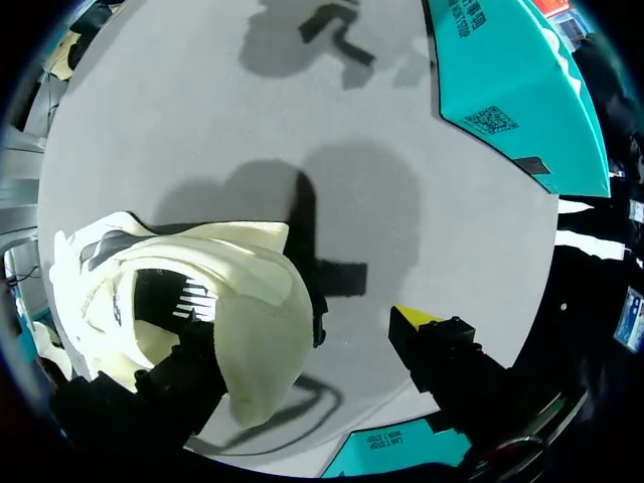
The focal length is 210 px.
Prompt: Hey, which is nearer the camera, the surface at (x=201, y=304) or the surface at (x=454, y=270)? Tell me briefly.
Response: It's the surface at (x=201, y=304).

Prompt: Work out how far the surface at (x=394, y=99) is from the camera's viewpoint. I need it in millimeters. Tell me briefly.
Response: Around 158 mm.

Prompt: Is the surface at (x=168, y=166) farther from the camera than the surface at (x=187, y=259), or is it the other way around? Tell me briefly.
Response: The surface at (x=168, y=166) is more distant.

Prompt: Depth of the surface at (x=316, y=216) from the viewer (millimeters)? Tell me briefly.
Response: It's roughly 160 mm from the lens.

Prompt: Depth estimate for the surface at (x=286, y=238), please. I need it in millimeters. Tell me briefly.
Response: That's 151 mm.

